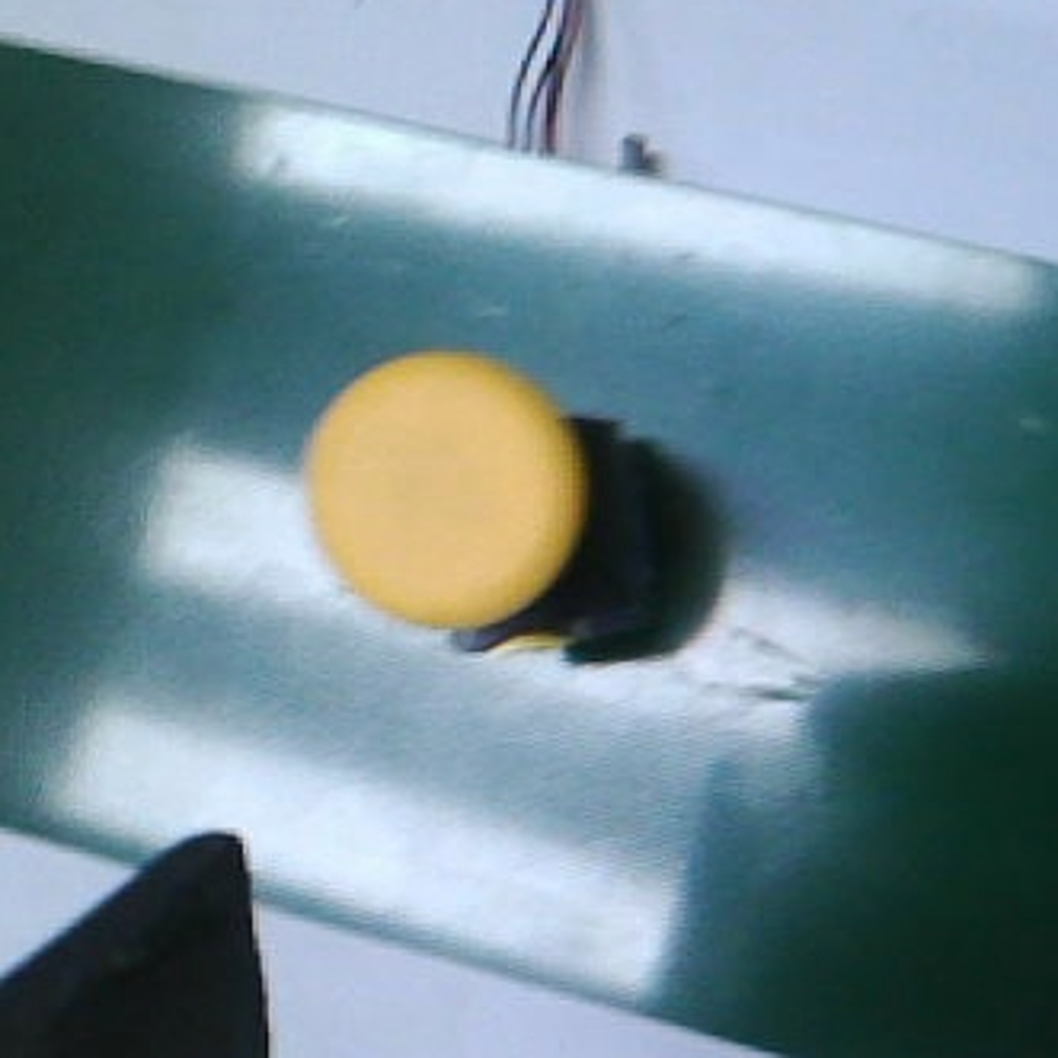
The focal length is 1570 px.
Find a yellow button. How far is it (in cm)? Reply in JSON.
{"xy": [449, 468], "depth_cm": 19.3}
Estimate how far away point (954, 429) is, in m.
0.279
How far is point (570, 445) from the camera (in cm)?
19.5
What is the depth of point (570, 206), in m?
0.291
